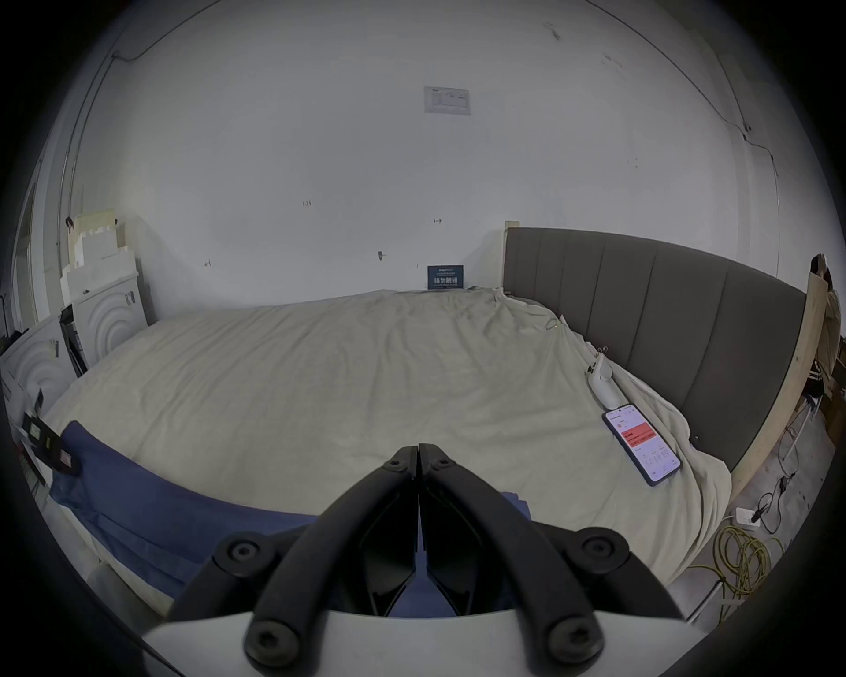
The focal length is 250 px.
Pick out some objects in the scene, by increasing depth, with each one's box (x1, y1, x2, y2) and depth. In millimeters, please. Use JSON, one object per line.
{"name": "white handheld device", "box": [588, 352, 627, 410], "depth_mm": 390}
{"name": "dark blue box", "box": [427, 265, 464, 290], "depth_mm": 1189}

